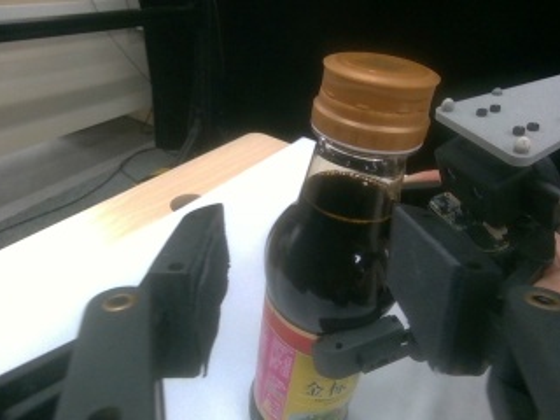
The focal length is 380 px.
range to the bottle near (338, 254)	15cm
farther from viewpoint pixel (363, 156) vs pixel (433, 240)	pixel (363, 156)
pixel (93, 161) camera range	179cm
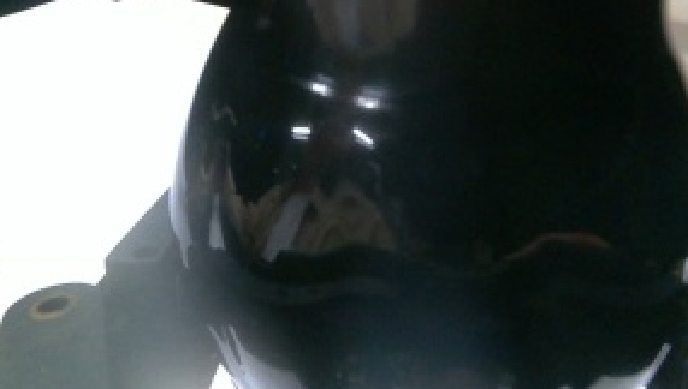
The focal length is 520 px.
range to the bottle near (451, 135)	5cm
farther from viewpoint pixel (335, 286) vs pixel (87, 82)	pixel (87, 82)
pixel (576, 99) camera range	5cm
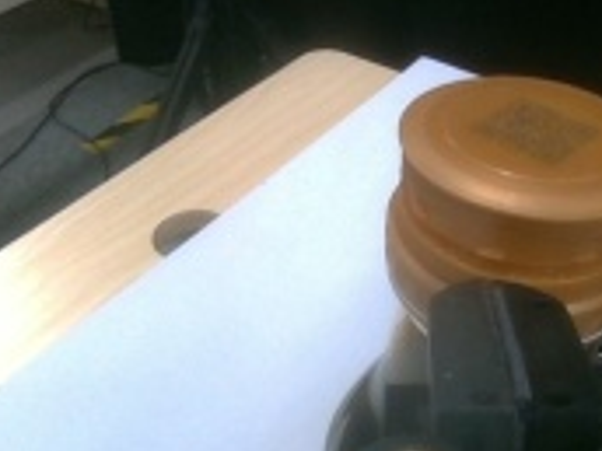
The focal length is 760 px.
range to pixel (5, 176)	166cm
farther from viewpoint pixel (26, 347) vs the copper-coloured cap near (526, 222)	pixel (26, 347)
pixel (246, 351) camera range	40cm
